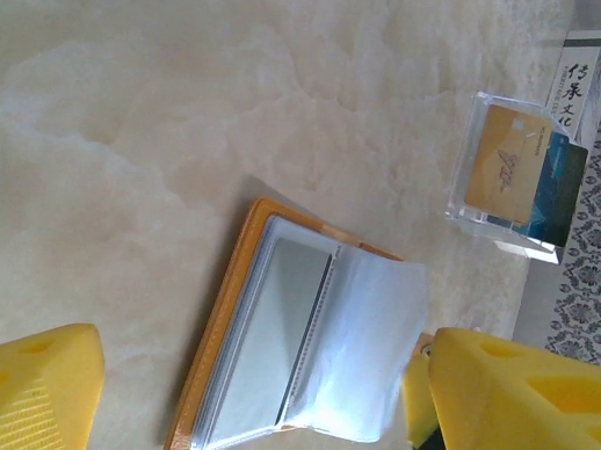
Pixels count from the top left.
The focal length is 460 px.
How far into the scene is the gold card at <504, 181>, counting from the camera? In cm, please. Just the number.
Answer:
36.4
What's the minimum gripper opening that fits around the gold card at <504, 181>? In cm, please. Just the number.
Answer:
5.4
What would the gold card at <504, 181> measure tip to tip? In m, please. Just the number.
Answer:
0.086
